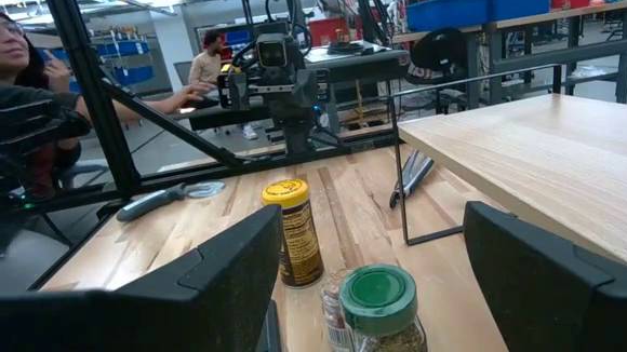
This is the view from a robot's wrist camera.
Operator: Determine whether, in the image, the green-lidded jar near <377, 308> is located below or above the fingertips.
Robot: Below
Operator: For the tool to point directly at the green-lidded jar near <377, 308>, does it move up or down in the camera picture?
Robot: Down
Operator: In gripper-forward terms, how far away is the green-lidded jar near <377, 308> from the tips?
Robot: 5.0 centimeters
